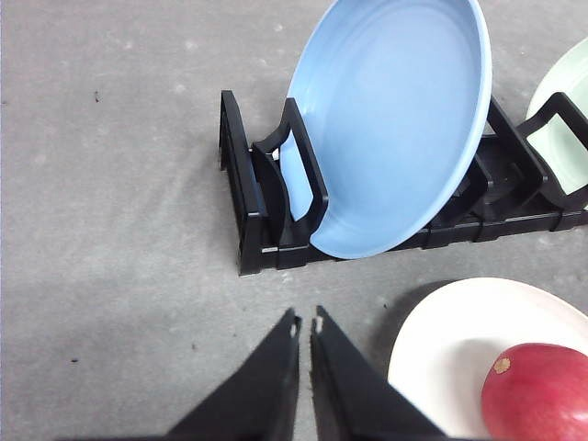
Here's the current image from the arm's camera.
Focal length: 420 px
Looking through the camera, the point at x=267, y=284 is about 32.1cm away.
The camera is separated from the point at x=107, y=241 by 31.6cm.
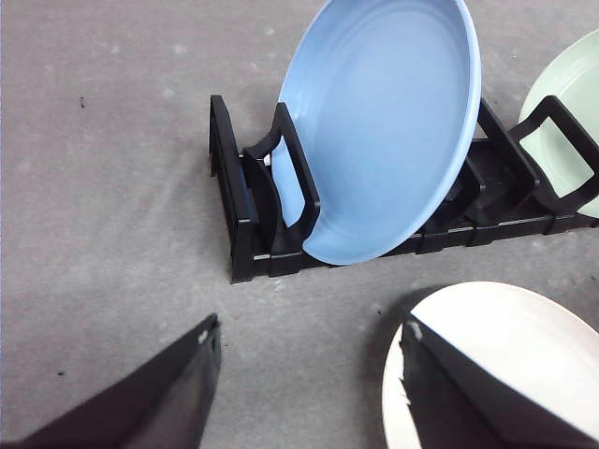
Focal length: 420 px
Looking through the camera, the point at x=387, y=324 is about 32.7cm away.
The camera is separated from the point at x=375, y=41 by 30.7cm.
